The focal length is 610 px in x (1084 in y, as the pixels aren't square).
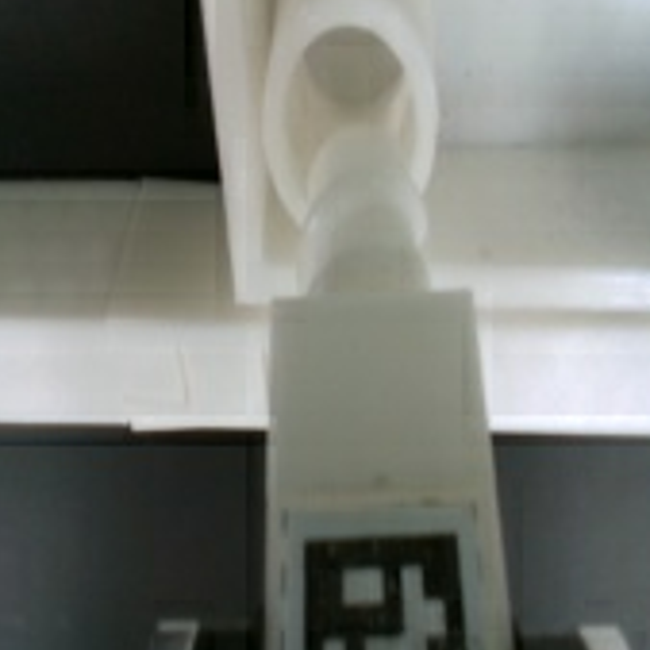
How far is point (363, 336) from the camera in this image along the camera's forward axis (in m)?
0.08

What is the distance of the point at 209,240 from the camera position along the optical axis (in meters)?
0.15

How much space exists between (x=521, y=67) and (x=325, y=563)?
0.297 ft

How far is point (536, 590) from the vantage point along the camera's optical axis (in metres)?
0.23

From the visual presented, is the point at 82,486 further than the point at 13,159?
Yes

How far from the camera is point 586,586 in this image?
0.22 meters

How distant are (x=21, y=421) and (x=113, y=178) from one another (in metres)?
0.04

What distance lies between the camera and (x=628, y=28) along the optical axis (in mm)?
131

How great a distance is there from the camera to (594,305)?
0.13 m

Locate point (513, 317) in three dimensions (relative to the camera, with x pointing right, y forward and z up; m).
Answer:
(0.041, 0.131, 0.001)

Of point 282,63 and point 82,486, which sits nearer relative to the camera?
point 282,63

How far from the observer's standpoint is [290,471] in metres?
0.08

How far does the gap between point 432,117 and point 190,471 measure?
0.448 ft

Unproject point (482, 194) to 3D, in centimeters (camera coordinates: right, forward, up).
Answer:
(3.6, 13.8, 1.7)

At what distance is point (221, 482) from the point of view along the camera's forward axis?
210 mm

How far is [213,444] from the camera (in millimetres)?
202

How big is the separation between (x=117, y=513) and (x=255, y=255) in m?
0.12

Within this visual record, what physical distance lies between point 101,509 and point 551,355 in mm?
160

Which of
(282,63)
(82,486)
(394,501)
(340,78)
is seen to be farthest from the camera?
(82,486)

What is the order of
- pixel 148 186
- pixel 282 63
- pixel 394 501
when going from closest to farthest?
pixel 394 501 < pixel 282 63 < pixel 148 186

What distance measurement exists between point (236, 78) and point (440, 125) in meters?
0.05

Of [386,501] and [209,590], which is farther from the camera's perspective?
[209,590]

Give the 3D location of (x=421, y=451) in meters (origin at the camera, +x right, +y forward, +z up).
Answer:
(0.012, 0.078, -0.009)
